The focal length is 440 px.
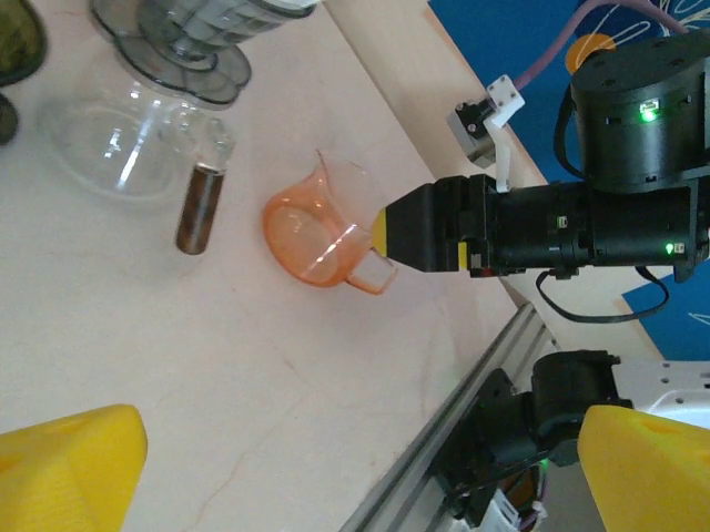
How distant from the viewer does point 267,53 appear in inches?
21.42

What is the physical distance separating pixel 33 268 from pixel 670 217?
366 millimetres

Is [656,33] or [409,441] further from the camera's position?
[656,33]

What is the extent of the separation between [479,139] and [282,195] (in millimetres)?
199

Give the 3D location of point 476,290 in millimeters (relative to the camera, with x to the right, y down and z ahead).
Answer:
(171, 36, 617)

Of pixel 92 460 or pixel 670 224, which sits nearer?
pixel 92 460

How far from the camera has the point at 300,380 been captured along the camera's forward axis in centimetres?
34.9

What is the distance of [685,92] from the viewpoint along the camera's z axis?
0.643 ft

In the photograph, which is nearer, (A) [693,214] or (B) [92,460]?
(B) [92,460]

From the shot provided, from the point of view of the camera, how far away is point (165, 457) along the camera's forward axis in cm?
26.0

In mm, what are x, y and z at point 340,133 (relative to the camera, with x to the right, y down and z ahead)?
(-20, -172, 568)

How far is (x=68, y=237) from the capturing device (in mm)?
281

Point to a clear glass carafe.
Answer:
(111,144)

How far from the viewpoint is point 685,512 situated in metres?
0.065

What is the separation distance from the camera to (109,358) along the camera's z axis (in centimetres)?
26.4

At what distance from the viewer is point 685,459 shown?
0.067 meters

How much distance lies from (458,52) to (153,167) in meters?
0.528

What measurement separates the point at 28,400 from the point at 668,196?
0.359 m
